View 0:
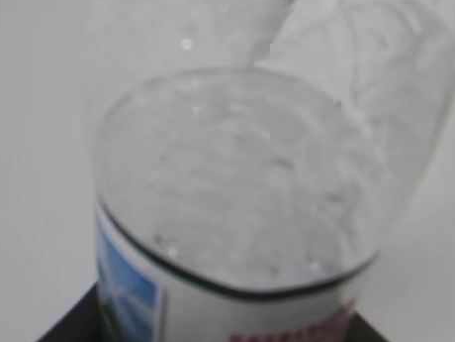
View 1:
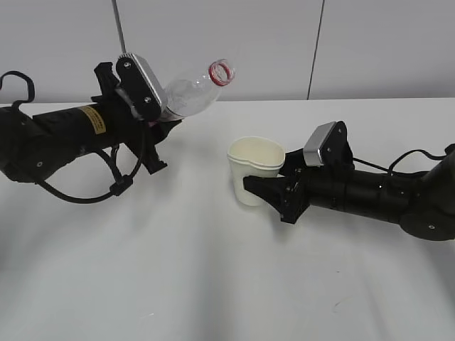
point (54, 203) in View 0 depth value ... 13.0 in
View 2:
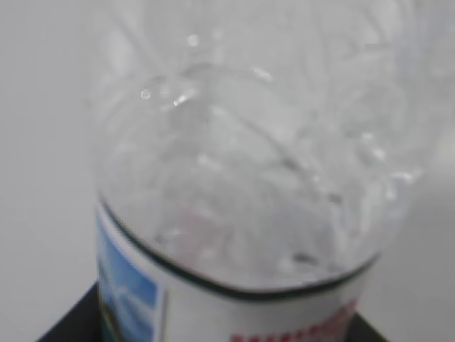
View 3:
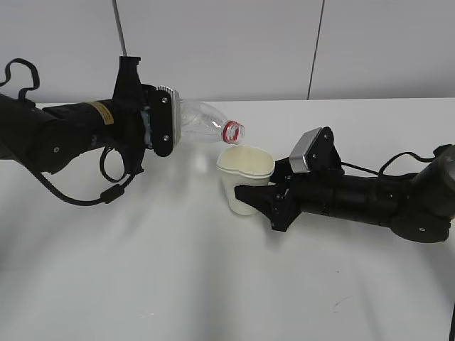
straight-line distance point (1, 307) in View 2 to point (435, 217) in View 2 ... 10.2 in
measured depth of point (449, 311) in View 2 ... 7.4 in
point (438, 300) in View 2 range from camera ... 7.6 in
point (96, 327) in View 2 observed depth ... 3.6 in
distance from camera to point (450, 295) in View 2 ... 7.4 in
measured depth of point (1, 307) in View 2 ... 12.0 in
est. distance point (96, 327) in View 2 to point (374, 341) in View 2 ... 2.0 in
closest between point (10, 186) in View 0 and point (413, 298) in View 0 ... Point (413, 298) in View 0
